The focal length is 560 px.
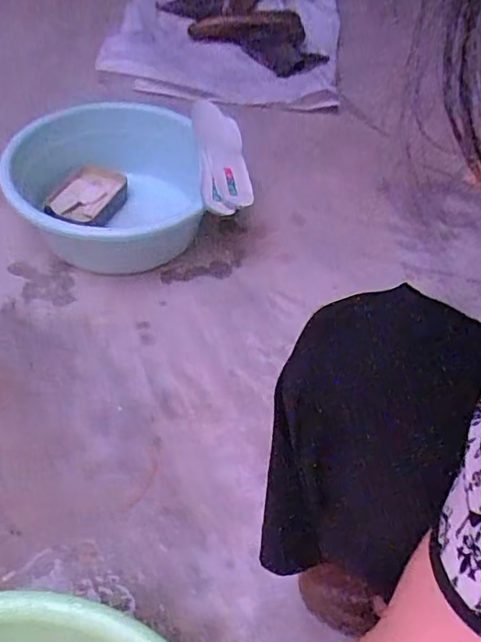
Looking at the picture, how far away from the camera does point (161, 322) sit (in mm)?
792

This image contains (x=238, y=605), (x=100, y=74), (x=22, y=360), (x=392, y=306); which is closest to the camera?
(x=392, y=306)

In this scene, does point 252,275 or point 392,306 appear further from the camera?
point 252,275

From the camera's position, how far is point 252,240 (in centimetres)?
90.0

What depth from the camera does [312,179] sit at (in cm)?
124.7

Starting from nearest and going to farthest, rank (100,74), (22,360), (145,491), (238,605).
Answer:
(238,605) < (145,491) < (22,360) < (100,74)

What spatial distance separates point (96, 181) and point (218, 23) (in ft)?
2.550

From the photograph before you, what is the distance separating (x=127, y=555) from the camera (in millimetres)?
574

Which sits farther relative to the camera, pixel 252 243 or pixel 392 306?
pixel 252 243

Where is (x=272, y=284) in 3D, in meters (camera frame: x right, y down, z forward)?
(0.049, -0.056, 0.871)

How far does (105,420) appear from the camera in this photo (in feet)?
2.225

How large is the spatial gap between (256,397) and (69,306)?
0.975 feet

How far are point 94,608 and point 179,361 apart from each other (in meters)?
0.371

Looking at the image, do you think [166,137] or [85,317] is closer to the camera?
[85,317]

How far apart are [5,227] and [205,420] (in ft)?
1.587

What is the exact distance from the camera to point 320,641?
0.537 metres

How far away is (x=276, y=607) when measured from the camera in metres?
0.554

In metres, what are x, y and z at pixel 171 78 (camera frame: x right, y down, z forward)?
(-0.148, -0.517, 1.218)

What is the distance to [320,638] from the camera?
0.539 m

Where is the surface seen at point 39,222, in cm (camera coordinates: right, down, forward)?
(-26.1, -12.7, 72.4)

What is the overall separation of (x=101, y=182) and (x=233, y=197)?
0.253m

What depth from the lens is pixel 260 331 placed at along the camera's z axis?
81.0 centimetres

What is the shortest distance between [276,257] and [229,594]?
516 millimetres
